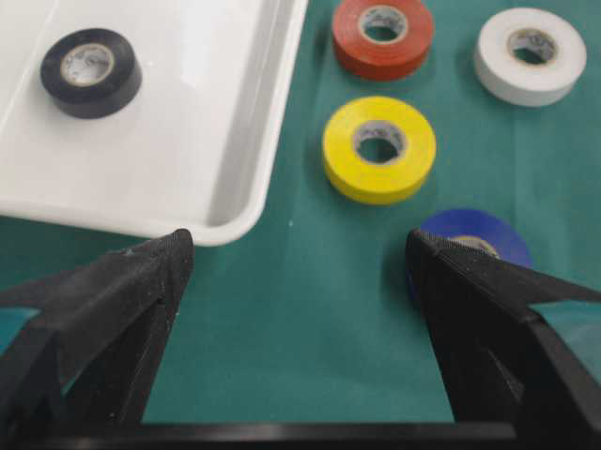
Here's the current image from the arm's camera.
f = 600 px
The estimated distance from the white tape roll @ (531,53) to the red tape roll @ (374,60) is 12.2 cm.
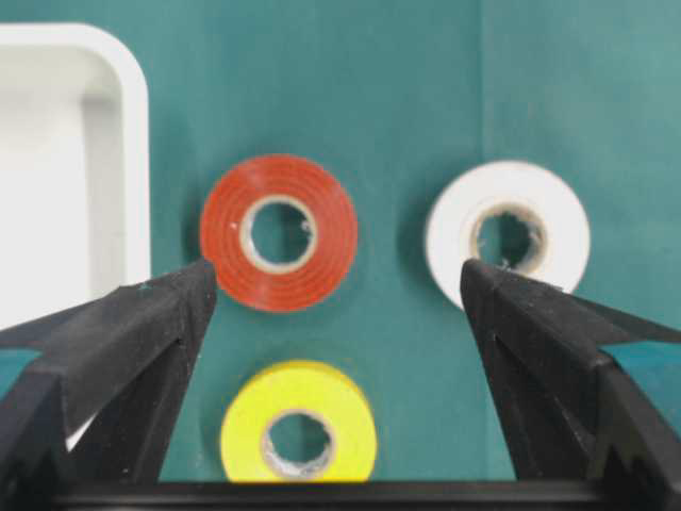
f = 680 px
The estimated distance from the white tape roll @ (518,188) to the yellow tape roll @ (309,388) is 13.6 cm.
